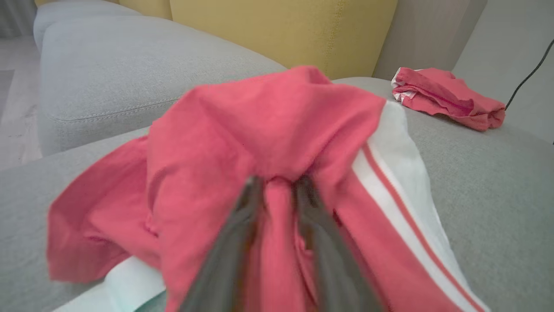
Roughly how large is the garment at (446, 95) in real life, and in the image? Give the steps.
Physical span ~ 17.7 cm
Edges: (393, 78), (504, 114)
Apparent span = sqrt((504 - 393)**2 + (114 - 78)**2) = 117 px
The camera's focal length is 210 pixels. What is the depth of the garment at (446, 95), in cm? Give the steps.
Distance from the camera = focal length * physical span / apparent span = 210 * 17.7 / 117 = 31.8 cm
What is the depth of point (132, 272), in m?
0.104
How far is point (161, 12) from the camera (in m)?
1.202
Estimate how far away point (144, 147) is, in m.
0.123
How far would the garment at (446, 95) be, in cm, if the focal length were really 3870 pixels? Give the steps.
Distance from the camera = focal length * physical span / apparent span = 3870 * 17.7 / 117 = 585.5 cm
